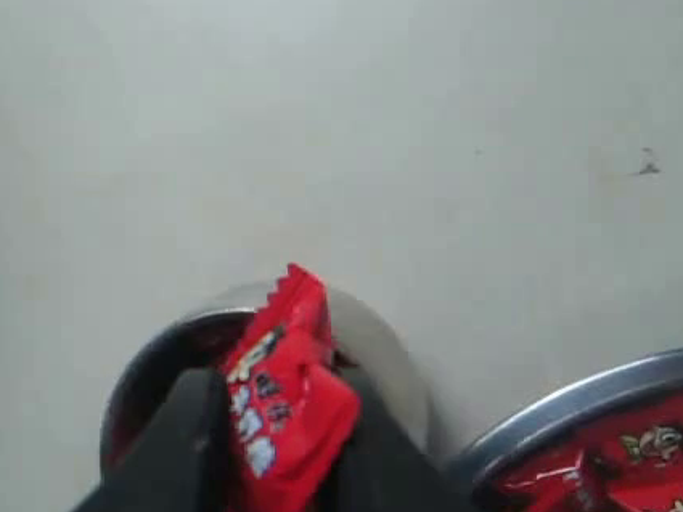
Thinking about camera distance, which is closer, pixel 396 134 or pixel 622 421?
pixel 622 421

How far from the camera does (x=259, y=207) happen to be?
253 mm

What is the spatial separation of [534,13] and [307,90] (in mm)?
72

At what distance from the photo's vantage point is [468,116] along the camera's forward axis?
245mm

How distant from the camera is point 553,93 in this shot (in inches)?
9.51

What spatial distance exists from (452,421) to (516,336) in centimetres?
3.2

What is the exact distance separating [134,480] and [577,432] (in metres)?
0.156

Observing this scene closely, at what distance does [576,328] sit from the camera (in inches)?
9.47

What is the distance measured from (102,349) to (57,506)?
5.4 cm

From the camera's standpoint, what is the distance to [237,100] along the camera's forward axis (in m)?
0.255

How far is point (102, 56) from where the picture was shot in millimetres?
261

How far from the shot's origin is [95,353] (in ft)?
0.853

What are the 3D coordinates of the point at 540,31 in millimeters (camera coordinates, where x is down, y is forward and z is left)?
(-68, 242, -60)

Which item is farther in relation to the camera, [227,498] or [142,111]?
[142,111]

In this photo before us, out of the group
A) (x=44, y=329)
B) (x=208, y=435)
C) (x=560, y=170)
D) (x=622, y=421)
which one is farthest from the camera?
(x=44, y=329)

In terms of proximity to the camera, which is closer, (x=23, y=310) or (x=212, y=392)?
(x=212, y=392)

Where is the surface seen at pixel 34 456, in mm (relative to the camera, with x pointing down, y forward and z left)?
(67, 262, 102)

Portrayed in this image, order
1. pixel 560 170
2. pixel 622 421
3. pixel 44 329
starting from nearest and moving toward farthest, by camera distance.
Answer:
pixel 622 421, pixel 560 170, pixel 44 329

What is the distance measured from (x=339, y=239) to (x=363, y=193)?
0.65 inches

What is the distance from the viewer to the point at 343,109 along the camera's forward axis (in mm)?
250

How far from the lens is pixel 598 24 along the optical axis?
240 millimetres

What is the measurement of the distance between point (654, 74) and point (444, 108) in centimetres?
6.0

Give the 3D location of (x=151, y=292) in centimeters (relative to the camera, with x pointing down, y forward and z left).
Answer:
(1.2, 25.8, 6.2)
